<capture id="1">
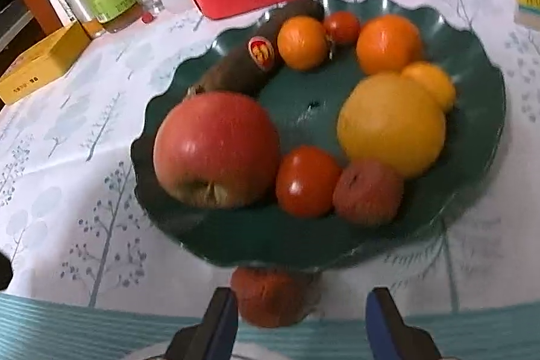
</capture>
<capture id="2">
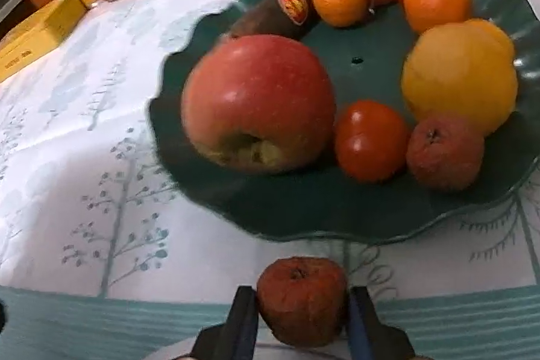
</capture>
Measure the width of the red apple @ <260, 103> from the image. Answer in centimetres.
6.4
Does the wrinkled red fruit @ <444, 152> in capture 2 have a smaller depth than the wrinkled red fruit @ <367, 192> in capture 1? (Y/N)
Y
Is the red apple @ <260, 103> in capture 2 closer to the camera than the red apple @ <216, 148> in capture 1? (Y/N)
Y
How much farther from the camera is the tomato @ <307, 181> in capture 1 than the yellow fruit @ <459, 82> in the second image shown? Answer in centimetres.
4.2
